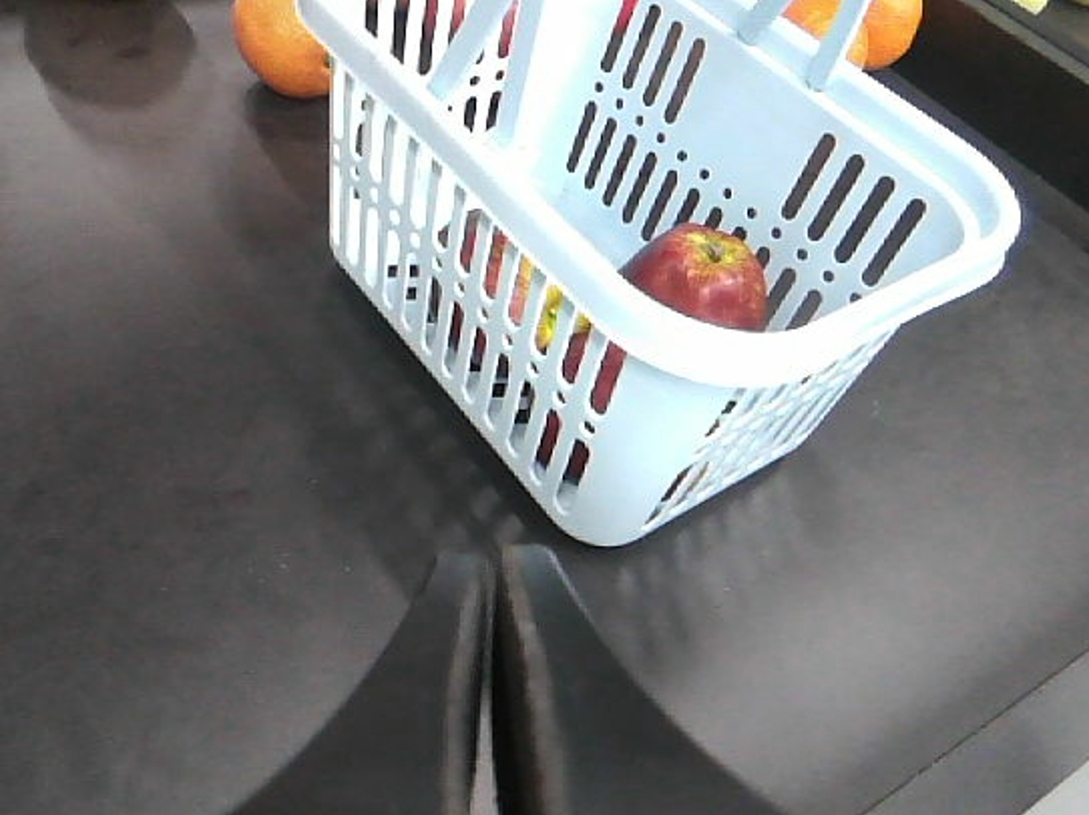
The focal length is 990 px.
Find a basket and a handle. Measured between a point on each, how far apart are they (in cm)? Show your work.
Basket: at (551, 97), depth ~ 56.6 cm
Handle: at (758, 17), depth ~ 45.7 cm
Difference in the image plane ~ 8.8 cm
Depth difference = 56.6 - 45.7 = 10.9 cm
Straight-line distance = sqrt(difference in the image plane**2 + depth difference**2) = sqrt(8.8**2 + 10.9**2) = 14.0 cm
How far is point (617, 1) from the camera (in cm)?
51.9
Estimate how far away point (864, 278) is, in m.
0.452
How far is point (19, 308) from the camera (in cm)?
47.7
